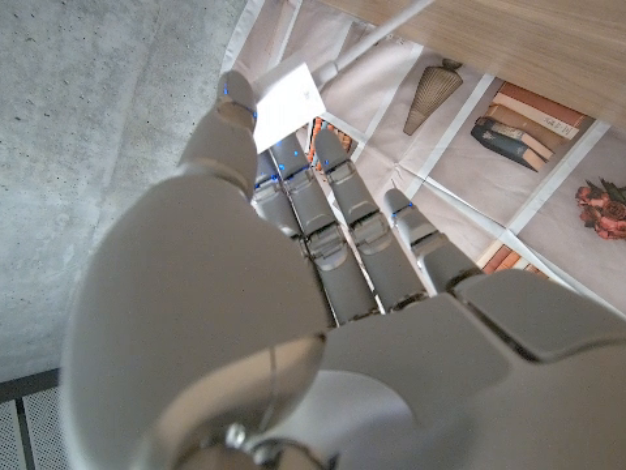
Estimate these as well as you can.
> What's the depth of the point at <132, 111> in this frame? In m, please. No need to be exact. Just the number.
0.90
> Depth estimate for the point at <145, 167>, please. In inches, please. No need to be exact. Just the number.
40
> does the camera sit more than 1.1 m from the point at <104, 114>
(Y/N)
N.
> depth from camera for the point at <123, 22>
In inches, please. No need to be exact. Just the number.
31
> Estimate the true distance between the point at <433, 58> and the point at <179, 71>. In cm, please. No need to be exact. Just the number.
76
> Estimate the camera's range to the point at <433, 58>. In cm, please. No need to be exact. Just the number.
54
